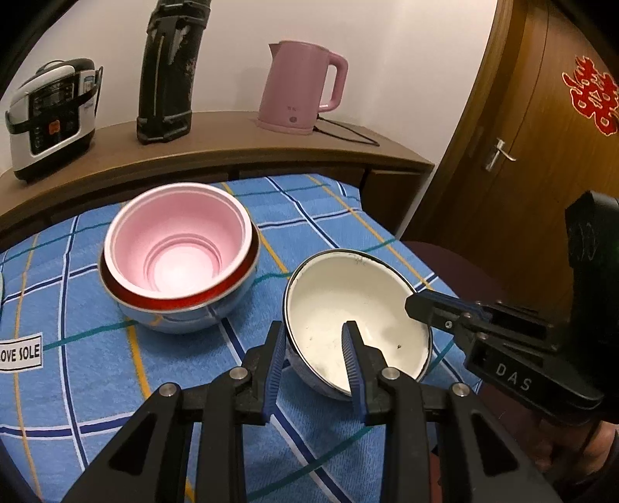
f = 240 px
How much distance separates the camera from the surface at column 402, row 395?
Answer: 6.6 centimeters
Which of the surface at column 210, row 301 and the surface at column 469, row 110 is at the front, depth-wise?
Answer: The surface at column 210, row 301
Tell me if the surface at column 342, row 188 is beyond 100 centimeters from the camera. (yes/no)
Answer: No
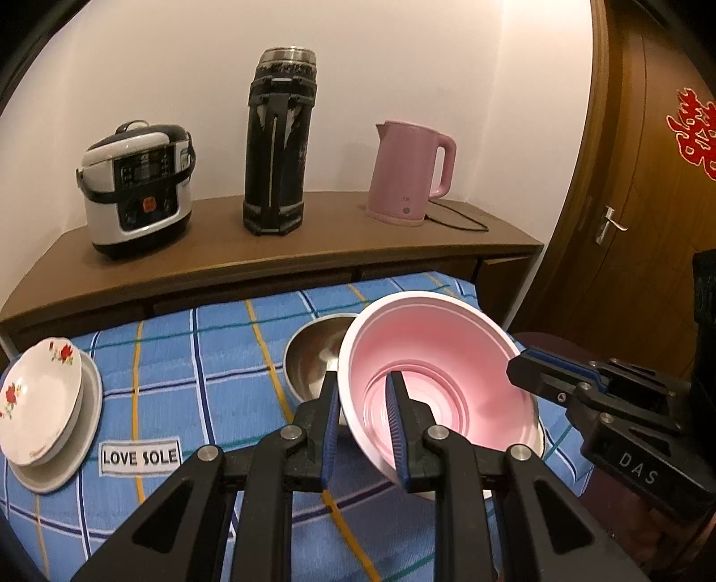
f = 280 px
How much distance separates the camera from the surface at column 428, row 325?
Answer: 16.9 centimeters
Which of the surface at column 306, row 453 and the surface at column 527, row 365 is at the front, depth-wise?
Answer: The surface at column 306, row 453
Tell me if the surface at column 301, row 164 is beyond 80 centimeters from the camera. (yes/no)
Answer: No
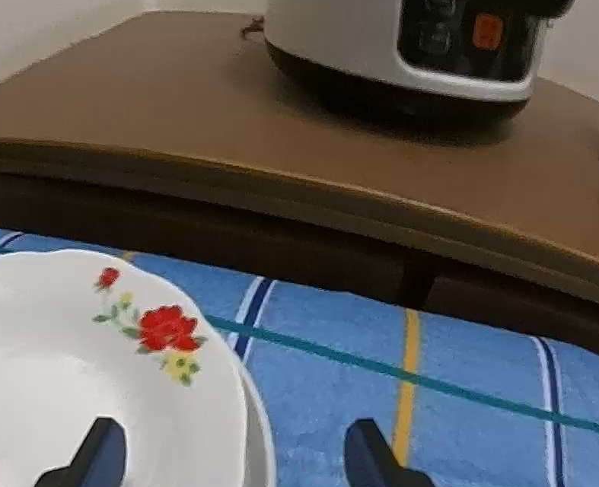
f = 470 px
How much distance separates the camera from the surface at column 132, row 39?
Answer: 44.5 centimeters
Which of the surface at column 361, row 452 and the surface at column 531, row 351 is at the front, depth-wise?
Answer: The surface at column 361, row 452
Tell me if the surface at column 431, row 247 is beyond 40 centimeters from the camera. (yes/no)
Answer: No
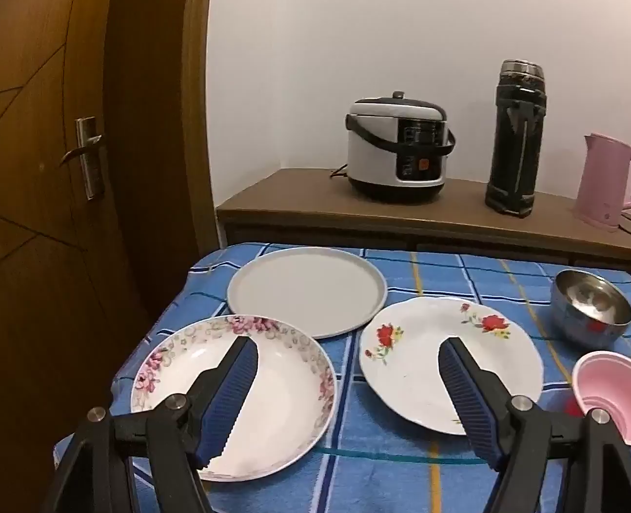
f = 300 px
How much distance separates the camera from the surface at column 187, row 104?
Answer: 40.4 centimeters
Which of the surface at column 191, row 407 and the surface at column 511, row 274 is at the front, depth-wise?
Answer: The surface at column 191, row 407
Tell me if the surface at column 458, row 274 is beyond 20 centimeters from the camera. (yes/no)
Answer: Yes
